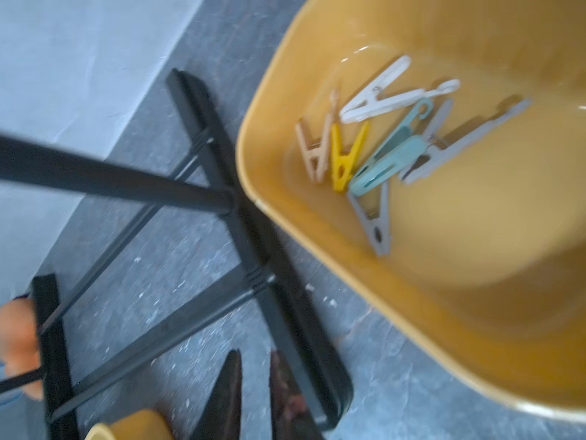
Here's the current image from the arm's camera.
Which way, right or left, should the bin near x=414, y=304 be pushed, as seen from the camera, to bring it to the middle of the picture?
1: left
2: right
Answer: 1: left
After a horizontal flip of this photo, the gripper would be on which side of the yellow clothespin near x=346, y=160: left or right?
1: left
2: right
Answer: 2: right
